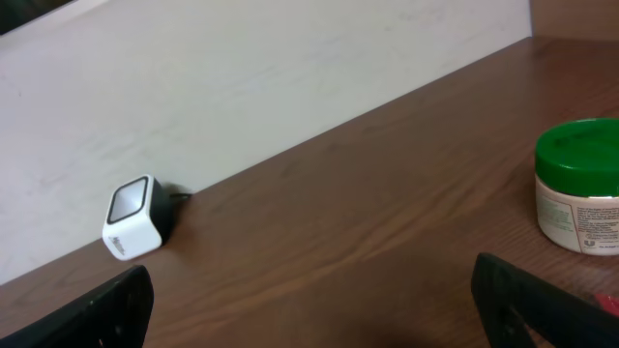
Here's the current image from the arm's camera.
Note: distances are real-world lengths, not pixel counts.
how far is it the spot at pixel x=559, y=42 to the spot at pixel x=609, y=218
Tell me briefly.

Just about 468 mm.

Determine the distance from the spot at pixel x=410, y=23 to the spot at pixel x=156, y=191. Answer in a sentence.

It comes to 522 mm.

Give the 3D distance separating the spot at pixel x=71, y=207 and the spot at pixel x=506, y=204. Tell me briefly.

Around 709 mm.

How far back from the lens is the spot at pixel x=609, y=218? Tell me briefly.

Looks like 210 mm.

